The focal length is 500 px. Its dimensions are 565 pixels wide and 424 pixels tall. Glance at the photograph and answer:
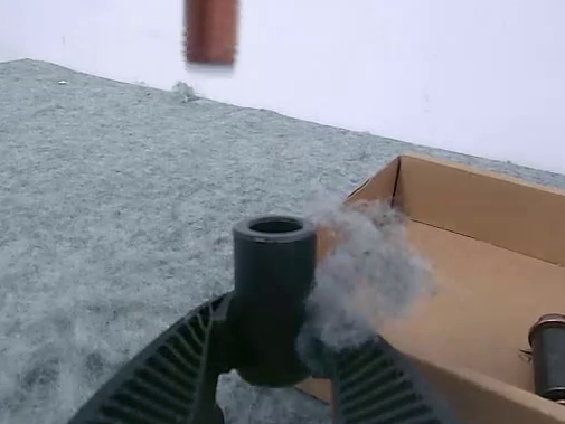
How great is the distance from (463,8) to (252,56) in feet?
0.662

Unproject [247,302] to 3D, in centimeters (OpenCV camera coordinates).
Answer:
(-0.7, 1.9, 10.6)

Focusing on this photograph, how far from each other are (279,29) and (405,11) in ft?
0.395

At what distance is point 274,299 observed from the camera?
10.4 centimetres

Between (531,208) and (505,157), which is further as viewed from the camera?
(505,157)

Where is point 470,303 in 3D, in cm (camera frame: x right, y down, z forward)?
(8.8, 4.3, 23.4)

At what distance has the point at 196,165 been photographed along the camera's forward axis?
1.245 ft

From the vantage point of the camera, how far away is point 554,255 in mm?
261

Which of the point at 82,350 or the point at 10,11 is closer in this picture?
the point at 82,350

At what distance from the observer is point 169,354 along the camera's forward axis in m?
0.099

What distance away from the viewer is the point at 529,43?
36.5 cm

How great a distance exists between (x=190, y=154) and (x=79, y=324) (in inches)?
7.97

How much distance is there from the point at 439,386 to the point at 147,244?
0.589 feet

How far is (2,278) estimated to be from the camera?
0.248 meters

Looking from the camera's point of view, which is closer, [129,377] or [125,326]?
[129,377]

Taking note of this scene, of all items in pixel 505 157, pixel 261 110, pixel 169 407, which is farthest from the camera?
pixel 261 110

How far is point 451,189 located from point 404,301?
19.0 cm

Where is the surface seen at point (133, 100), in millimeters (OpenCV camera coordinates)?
(-153, -116, 528)

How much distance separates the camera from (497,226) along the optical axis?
0.271 metres

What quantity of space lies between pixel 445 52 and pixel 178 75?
28.6 cm

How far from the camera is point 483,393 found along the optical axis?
0.463 feet

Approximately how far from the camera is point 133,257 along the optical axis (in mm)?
266

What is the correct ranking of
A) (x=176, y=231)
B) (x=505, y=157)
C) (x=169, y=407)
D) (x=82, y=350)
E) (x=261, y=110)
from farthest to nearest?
(x=261, y=110)
(x=505, y=157)
(x=176, y=231)
(x=82, y=350)
(x=169, y=407)
